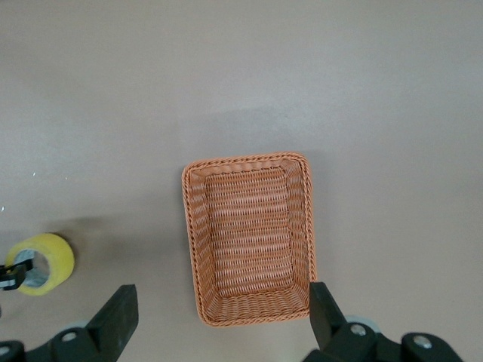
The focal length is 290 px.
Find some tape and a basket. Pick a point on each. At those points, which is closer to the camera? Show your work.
Tape: at (50, 253), depth ~ 54.9 cm
Basket: at (249, 203), depth ~ 62.1 cm
Compare the depths: 54.9 < 62.1
Answer: tape
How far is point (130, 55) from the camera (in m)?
0.581
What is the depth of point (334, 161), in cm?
61.5
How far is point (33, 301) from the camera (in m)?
0.642
